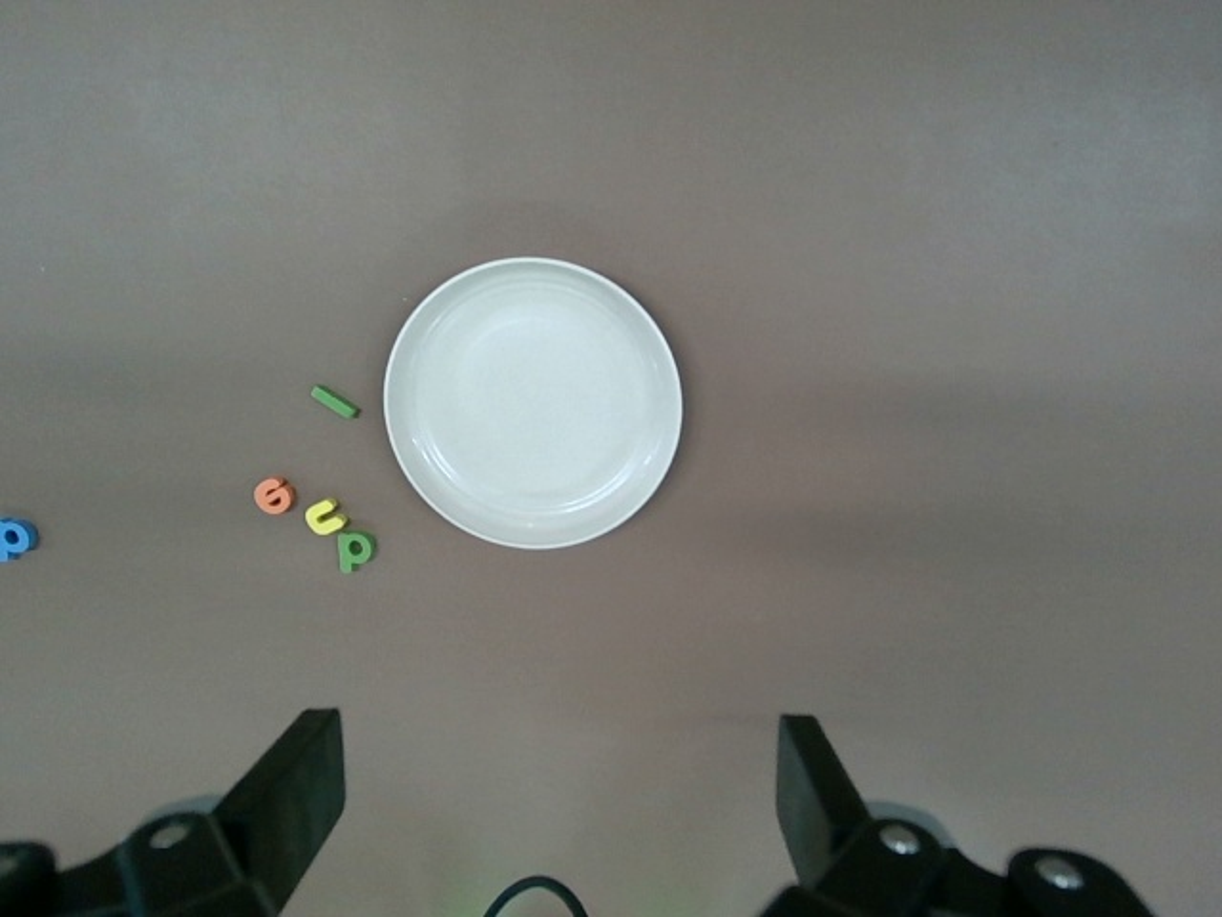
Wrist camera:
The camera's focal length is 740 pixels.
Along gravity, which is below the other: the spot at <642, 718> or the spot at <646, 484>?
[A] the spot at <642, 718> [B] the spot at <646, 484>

A

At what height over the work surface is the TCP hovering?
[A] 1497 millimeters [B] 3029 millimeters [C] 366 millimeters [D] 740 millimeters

C

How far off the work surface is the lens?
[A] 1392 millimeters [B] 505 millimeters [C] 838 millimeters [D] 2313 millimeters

B

